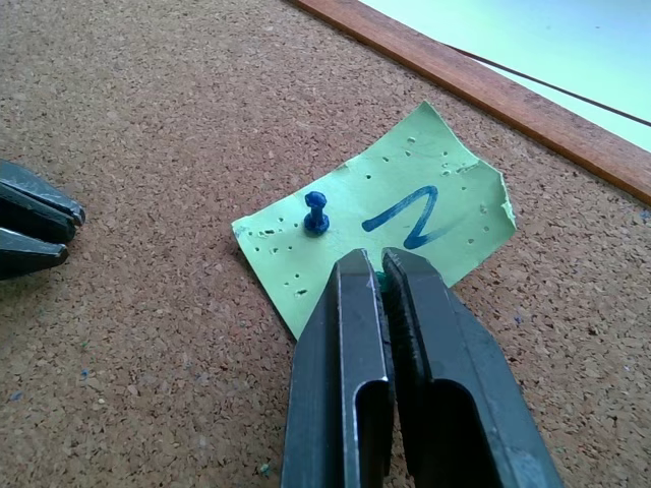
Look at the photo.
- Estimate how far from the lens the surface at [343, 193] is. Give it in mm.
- The depth is 122 mm.
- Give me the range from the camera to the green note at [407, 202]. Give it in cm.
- It's roughly 12.0 cm from the lens.
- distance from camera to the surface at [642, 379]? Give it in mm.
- Around 95 mm.
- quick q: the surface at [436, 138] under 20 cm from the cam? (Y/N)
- Y.
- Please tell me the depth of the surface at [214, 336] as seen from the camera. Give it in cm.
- It's about 10.0 cm away.
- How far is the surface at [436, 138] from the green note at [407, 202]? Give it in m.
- Straight line: 0.028 m.
